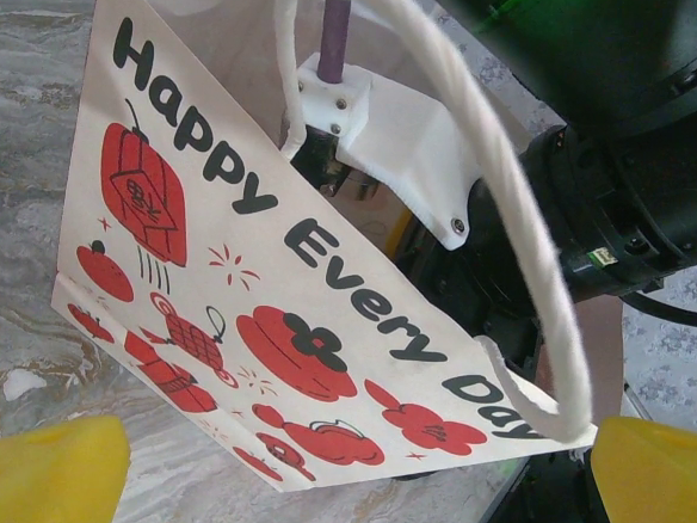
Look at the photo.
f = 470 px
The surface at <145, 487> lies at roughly 29.9 centimeters from the camera.
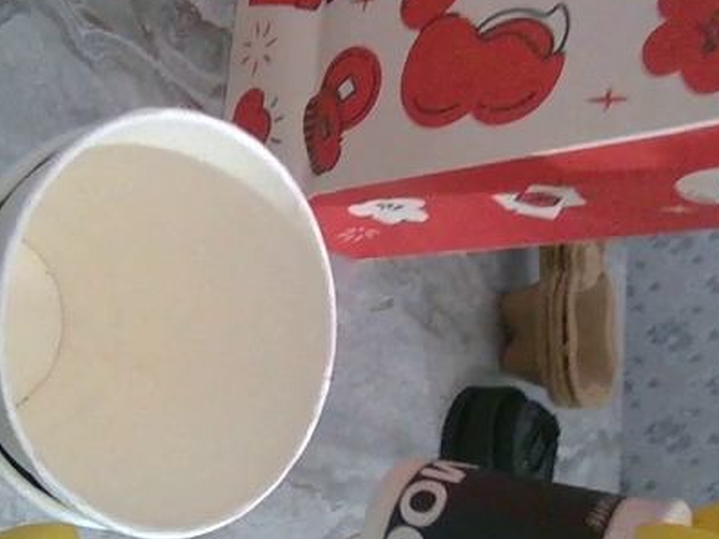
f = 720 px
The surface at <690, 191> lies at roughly 24.8 centimeters from the camera.
